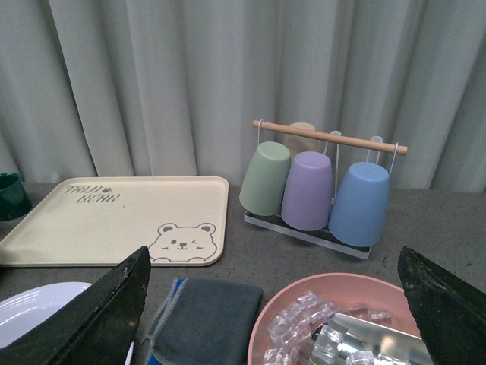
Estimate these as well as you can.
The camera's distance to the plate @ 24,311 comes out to 399 millimeters.
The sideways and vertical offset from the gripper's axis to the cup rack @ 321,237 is 123 millimeters to the right and 260 millimeters down.
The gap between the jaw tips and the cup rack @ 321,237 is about 432 millimeters.
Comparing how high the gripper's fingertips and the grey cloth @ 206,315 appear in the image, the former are higher.
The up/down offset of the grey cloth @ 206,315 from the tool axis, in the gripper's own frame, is 263 millimeters down.
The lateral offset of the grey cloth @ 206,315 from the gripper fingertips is 55 millimeters to the left.
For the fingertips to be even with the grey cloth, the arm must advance 172 millimeters.
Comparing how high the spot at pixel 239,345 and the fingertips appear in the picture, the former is lower.
